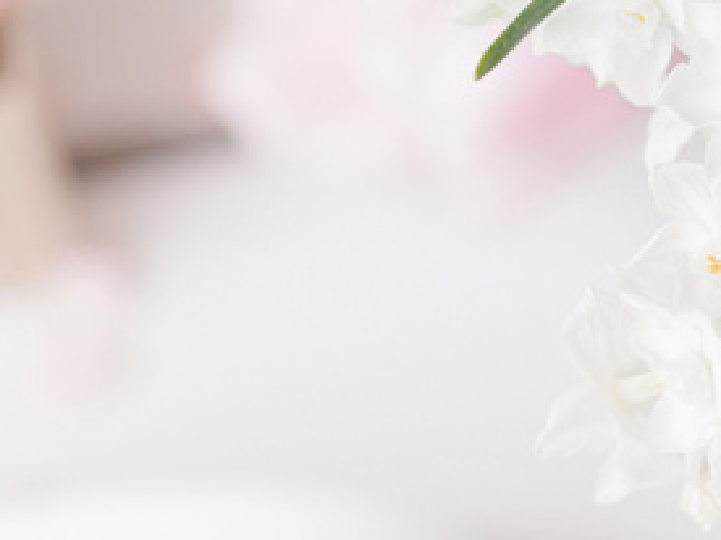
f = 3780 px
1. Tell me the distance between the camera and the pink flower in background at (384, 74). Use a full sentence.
From the viewpoint of this photo, the pink flower in background at (384, 74) is 65.0 cm away.
